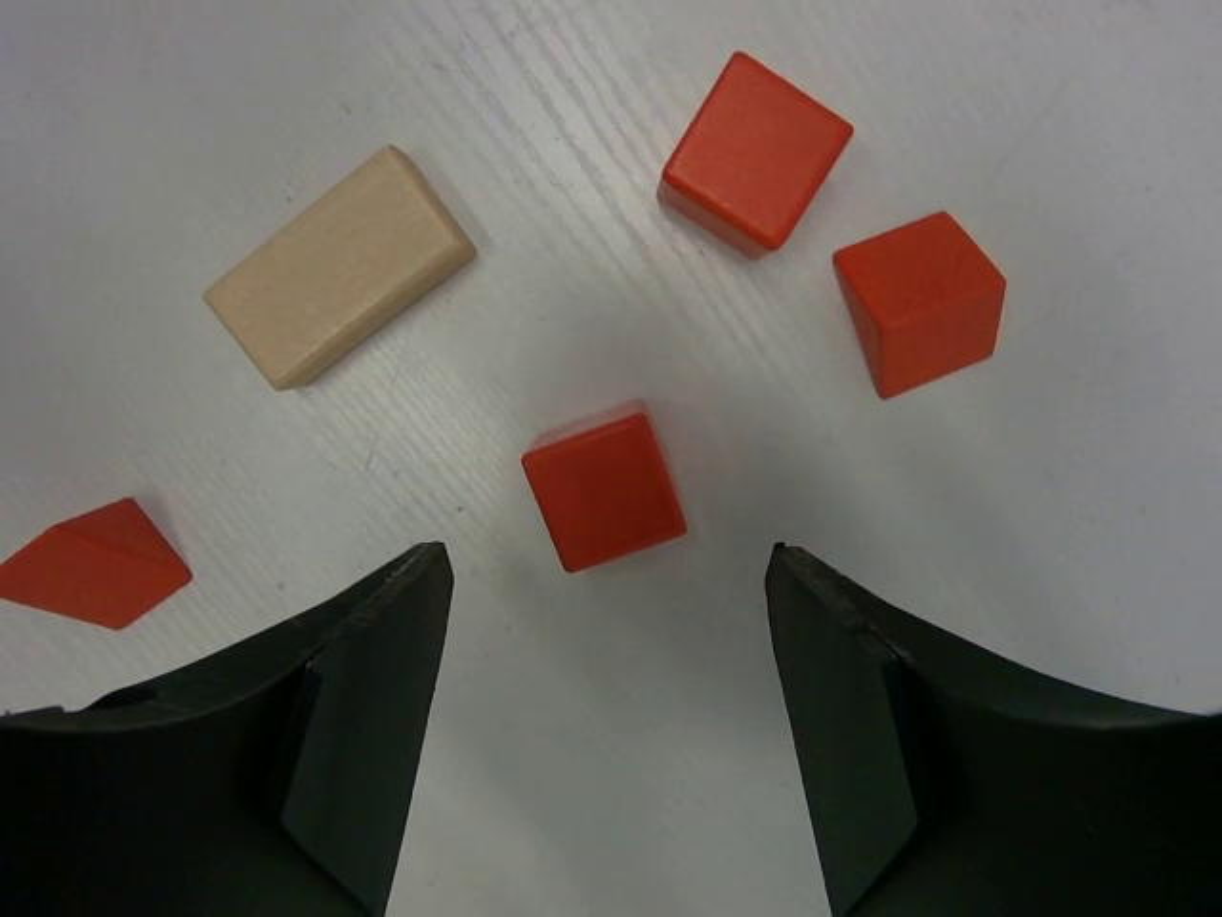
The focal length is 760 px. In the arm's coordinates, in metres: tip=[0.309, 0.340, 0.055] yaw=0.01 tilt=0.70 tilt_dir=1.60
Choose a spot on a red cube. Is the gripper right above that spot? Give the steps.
Red cube: pixel (596, 472)
Where the gripper would land: (607, 534)
Gap right in the picture ≈ -0.002 m
Gap up in the picture ≈ 0.015 m
Picture right, in the arm's axes = (cos(yaw), sin(yaw)) = (cos(0.01), sin(0.01)) = (1.000, 0.010)
Picture up, in the arm's axes = (-sin(yaw), cos(yaw)) = (-0.010, 1.000)
Move = gap right × picture right + gap up × picture up = -0.002 × (1.000, 0.010) + 0.015 × (-0.010, 1.000) = (-0.002, 0.015) m
Target = tip + move = (0.309, 0.340) + (-0.002, 0.015) = (0.307, 0.355) m
Distance to move = √((-0.002)² + 0.015²) = 0.015 m
Lined up (within 0.02 m)? 0.015 < 0.02, so yes
